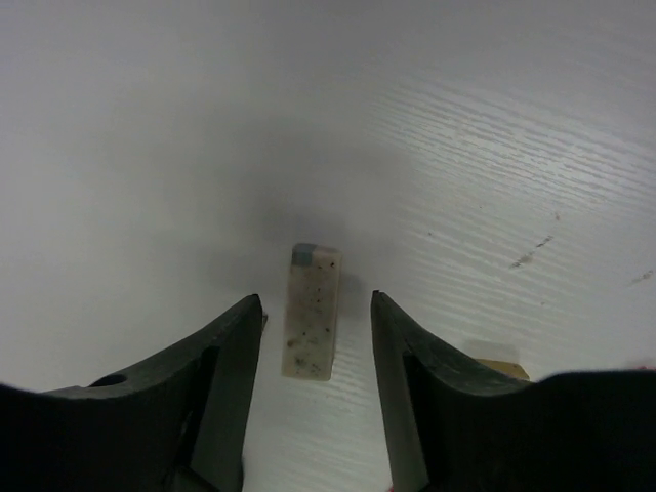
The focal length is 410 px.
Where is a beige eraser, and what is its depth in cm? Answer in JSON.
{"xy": [313, 311], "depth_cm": 15.5}
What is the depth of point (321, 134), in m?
0.152
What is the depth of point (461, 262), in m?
0.157
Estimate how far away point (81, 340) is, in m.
0.178
